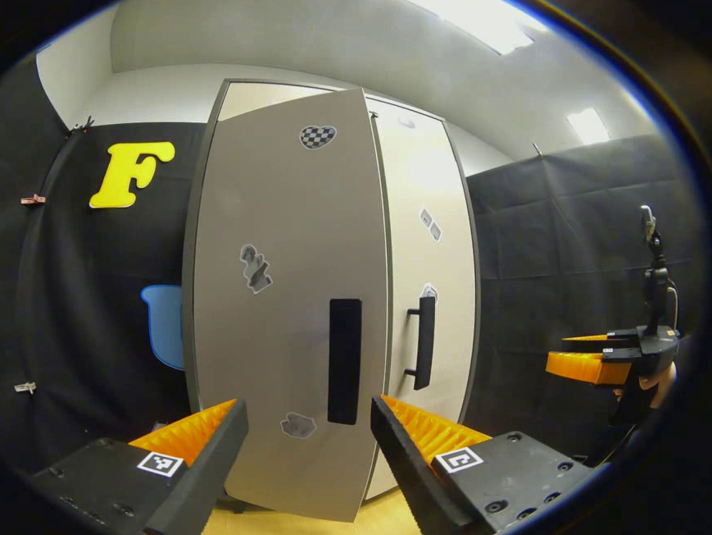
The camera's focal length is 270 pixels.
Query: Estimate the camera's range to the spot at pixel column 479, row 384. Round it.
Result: 105cm
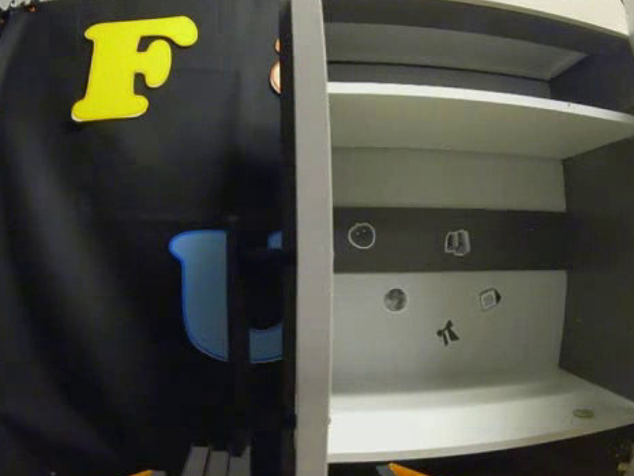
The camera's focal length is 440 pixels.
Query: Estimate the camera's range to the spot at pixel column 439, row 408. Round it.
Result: 57cm
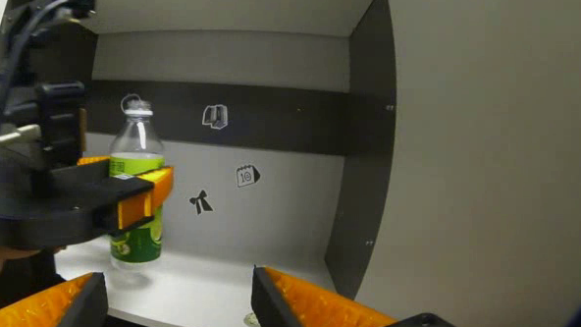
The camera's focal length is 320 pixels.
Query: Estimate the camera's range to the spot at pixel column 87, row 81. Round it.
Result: 45cm
